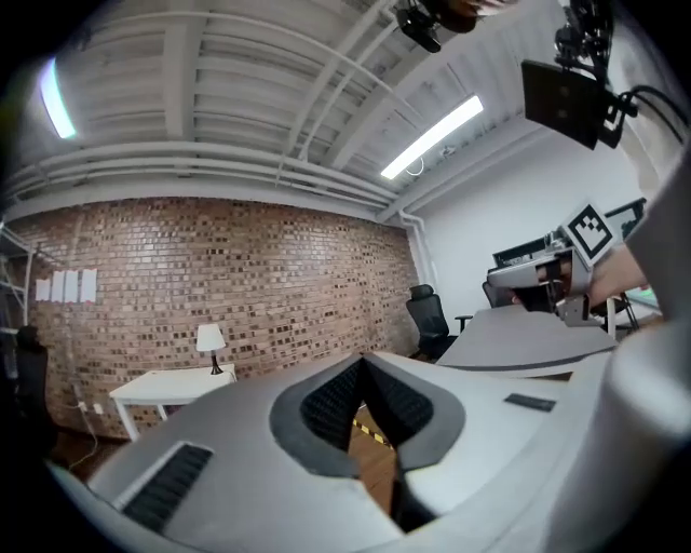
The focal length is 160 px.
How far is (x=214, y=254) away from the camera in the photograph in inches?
46.66

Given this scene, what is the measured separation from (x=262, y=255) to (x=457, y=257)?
2.637 metres

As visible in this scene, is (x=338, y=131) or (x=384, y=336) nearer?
(x=338, y=131)

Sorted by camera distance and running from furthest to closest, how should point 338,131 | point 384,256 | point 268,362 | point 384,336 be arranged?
1. point 384,256
2. point 384,336
3. point 338,131
4. point 268,362

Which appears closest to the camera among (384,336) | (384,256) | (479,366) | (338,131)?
(479,366)

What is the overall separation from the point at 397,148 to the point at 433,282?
78.22 inches

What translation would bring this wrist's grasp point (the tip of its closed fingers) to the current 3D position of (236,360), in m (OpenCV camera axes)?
(-0.986, 0.682, 0.996)

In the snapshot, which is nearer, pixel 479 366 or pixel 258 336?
pixel 479 366

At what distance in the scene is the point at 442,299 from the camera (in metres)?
2.499

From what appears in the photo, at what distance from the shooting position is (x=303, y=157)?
1.396 m

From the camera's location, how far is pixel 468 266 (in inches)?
85.40

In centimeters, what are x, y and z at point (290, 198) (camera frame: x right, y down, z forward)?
(-73.4, -89.2, 175.9)

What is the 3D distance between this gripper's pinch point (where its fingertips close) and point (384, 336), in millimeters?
2175

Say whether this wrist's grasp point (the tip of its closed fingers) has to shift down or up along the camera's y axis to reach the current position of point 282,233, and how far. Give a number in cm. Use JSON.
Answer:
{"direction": "up", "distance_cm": 47.2}

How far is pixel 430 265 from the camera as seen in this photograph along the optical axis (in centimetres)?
242.4

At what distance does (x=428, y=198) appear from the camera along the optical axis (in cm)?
206.5

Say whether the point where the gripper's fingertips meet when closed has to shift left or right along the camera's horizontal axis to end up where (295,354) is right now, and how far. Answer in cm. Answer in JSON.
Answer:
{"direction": "left", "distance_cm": 55.6}

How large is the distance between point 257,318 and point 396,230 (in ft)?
8.336

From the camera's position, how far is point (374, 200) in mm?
2325

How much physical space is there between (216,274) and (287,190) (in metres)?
1.231

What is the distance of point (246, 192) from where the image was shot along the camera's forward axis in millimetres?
1453

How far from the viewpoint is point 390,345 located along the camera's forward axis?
2105mm

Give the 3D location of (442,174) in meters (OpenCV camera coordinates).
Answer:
(1.144, -1.272, 1.748)

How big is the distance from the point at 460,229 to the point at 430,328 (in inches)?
63.78

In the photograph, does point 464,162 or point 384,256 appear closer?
point 464,162

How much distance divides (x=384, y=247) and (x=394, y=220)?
0.565 m

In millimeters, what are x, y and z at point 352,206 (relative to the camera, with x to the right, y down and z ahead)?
(-6, -987, 2310)
